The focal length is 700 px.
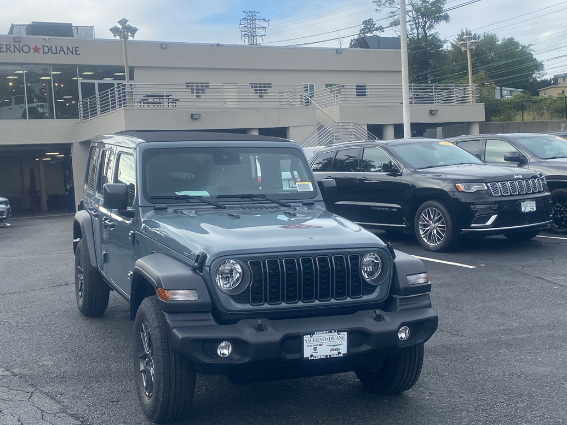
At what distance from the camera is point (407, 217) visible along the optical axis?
11199mm

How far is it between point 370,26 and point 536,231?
63935 mm

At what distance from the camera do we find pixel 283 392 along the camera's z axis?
509cm

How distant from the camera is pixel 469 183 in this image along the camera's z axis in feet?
33.8

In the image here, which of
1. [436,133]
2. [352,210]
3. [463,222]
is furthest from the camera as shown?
[436,133]

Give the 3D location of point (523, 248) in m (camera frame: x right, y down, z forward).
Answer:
(3.60, 0.55, 10.88)

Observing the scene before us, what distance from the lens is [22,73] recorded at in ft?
111

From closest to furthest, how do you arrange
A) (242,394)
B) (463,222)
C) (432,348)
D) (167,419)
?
(167,419) < (242,394) < (432,348) < (463,222)

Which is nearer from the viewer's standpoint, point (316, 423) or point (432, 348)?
point (316, 423)

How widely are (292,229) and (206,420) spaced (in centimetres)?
136

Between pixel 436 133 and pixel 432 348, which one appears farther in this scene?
pixel 436 133

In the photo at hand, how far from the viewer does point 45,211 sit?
39.0 meters

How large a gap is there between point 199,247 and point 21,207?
39989 millimetres

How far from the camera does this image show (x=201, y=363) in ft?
13.0

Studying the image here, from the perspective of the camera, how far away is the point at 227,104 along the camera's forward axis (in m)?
34.1

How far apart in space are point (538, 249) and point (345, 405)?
22.7 feet

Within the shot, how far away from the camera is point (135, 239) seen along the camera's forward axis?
5374mm

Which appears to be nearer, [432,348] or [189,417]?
[189,417]

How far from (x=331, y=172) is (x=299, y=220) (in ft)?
25.4

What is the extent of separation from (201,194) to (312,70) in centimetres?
3612

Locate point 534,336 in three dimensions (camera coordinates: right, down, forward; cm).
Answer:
(221, 109, 636)

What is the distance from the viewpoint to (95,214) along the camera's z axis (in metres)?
6.91

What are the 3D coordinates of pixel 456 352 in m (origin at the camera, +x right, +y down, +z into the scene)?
(1.43, 1.16, 5.95)
